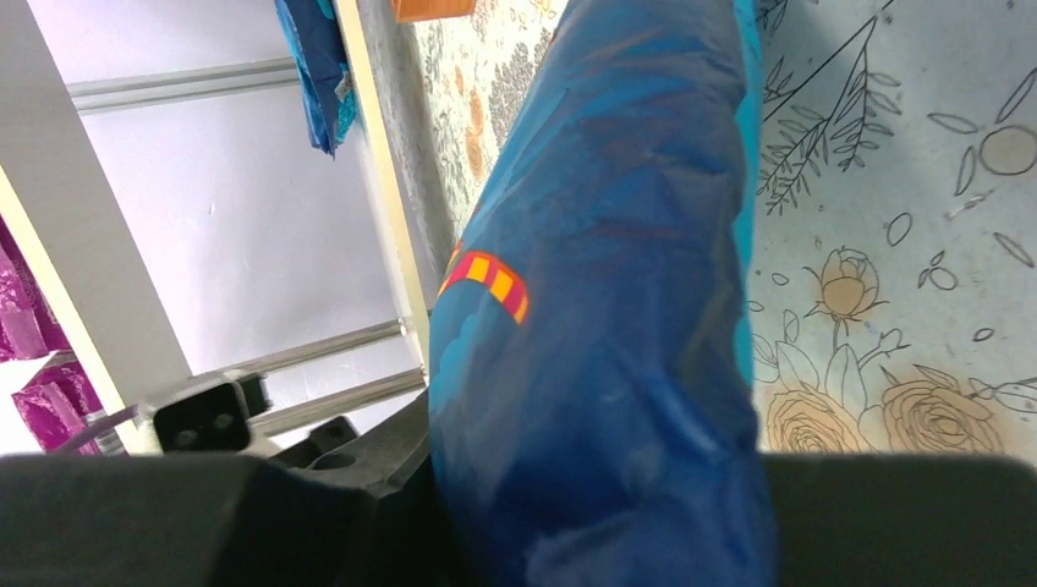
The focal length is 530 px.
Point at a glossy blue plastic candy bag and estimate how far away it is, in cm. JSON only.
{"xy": [603, 482], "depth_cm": 5.4}
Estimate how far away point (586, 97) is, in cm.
9.1
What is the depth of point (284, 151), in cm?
80.0
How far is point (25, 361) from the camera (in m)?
0.45
